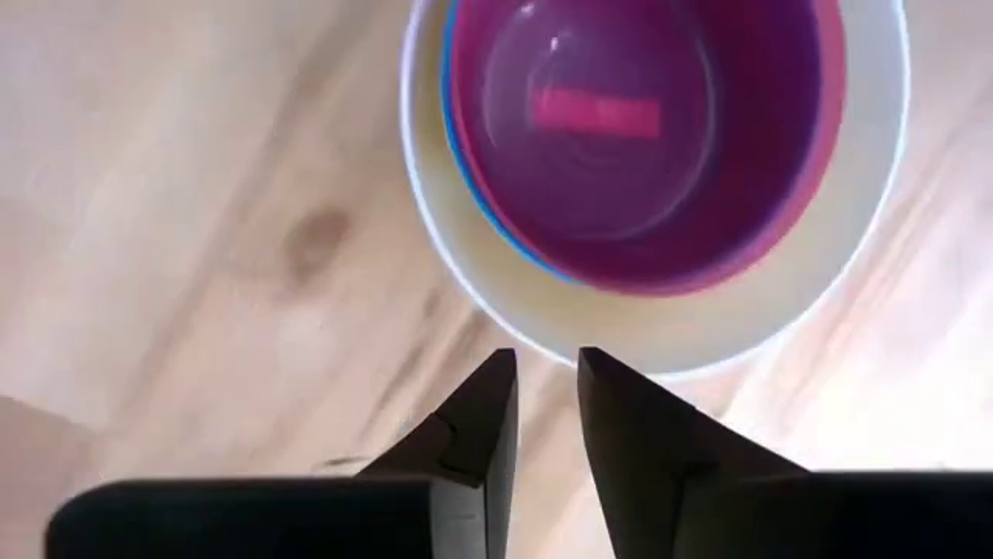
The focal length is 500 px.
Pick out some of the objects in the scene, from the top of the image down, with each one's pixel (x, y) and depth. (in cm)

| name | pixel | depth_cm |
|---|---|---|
| purple bowl | [630, 146] | 18.6 |
| white bowl | [723, 322] | 16.9 |

